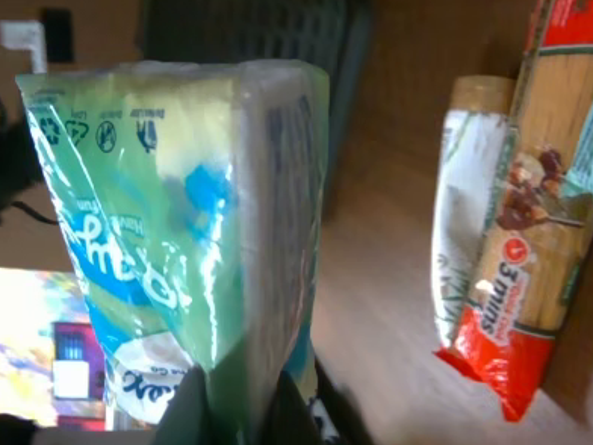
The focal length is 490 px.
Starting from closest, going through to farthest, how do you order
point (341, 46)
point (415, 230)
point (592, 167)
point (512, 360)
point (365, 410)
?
1. point (592, 167)
2. point (512, 360)
3. point (415, 230)
4. point (365, 410)
5. point (341, 46)

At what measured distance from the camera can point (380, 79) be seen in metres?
0.611

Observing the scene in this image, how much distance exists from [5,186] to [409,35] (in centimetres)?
44.7

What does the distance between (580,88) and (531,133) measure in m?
0.038

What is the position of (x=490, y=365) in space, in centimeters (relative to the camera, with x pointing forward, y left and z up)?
(36.2, -13.4, -10.0)

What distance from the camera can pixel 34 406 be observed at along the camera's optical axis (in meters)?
2.828

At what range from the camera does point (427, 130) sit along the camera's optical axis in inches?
20.34

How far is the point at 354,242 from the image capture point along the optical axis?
64.1 centimetres

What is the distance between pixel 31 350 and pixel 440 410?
290.0 cm

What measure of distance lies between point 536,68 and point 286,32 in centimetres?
33.3

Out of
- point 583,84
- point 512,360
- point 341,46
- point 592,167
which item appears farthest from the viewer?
point 341,46

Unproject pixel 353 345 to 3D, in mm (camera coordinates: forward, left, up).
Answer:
(626, -68, -153)

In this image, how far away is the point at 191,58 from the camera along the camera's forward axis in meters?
0.563

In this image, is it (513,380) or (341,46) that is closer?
(513,380)

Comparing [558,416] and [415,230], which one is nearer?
[558,416]

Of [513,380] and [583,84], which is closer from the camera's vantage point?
[583,84]

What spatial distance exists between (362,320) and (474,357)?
9.63 inches

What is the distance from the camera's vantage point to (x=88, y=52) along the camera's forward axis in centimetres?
78.6

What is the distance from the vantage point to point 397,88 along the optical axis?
57.7 cm

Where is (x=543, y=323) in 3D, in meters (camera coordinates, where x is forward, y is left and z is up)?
(0.346, -0.161, -0.066)

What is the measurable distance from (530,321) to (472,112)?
6.21 inches

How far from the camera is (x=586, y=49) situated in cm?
31.8

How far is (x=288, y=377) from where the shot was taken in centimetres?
8.8
